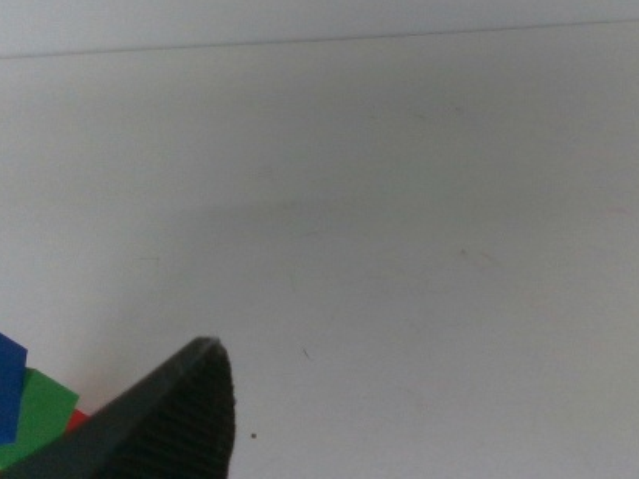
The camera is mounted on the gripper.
Input: In the wrist view, how should the gripper be shifted to sit in line with the green cube located at [45, 398]? Use mm. Answer in a sentence.
Output: To center the green cube located at [45, 398] on the tool axis, the gripper moves 204 mm to the left and 165 mm down.
Input: Report the distance the green cube located at [45, 398] lies ahead of the fingertips along the gripper's heading. Use mm. Answer in a sentence.
Output: Along where the gripper points, the separation between its tips and the green cube located at [45, 398] is 222 mm.
